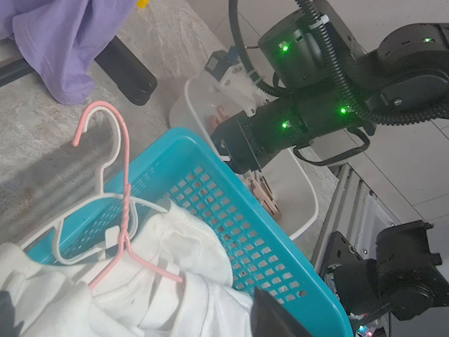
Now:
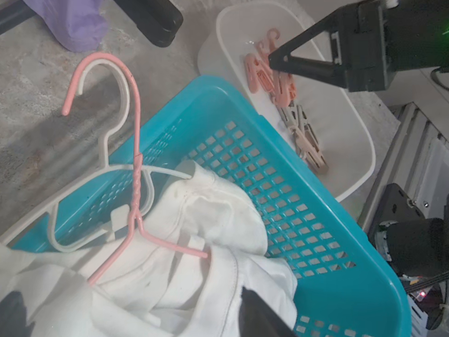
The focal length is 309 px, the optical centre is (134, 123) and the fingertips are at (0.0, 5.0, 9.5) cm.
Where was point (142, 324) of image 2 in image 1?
[130, 334]
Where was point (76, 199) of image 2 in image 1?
[76, 220]
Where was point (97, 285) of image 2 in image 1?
[92, 295]
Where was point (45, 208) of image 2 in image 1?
[52, 223]
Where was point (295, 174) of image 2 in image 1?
[253, 212]
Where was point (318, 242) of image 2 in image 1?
[275, 274]
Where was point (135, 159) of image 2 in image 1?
[124, 188]
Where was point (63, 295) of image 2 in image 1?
[68, 295]
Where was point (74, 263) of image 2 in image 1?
[73, 275]
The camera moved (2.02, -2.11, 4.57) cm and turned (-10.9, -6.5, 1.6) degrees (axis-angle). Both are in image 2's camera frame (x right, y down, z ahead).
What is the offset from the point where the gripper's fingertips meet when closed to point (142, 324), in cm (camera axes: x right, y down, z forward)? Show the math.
Match in image 1: (130, 334)
Lens distortion: small
Corrected for the turn = (130, 334) rotated by (10.9, 6.5, -1.6) degrees = (168, 257)
Shift in y = 257 - 324 = -67 px
Pixels from centre = 257 - 123 = 134 px
Depth = (focal length · move down - pixels from centre · move ahead) / shift = (309 · (-2.11) - 134 · 4.57) / (-67) = (-651.99 - 612.38) / (-67) = -1264.37 / (-67) = 18.9 cm
Right of the camera ≈ 0.5 cm
Down from the camera ≈ 11.5 cm
Offset = (right, down, depth) - fingertips = (0.5, 11.5, 18.9) - (0.0, 5.0, 9.5) = (0.5, 6.5, 9.4) cm
Between the fingers? no
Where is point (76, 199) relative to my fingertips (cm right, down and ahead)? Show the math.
Match in image 1: (76, 220)
Lens distortion: small
Corrected for the turn = (76, 220) rotated by (10.9, 6.5, -1.6) degrees = (115, 158)
Shift in y = 158 - 199 = -41 px
Pixels from centre = 158 - 123 = 35 px
Depth = (focal length · move down - pixels from centre · move ahead) / shift = (309 · (-2.11) - 35 · 4.57) / (-41) = (-651.99 - 159.95) / (-41) = -811.94 / (-41) = 19.8 cm
Right of the camera ≈ -3.7 cm
Down from the camera ≈ 4.5 cm
Offset = (right, down, depth) - fingertips = (-3.7, 4.5, 19.8) - (0.0, 5.0, 9.5) = (-3.7, -0.5, 10.3) cm
Between the fingers? no
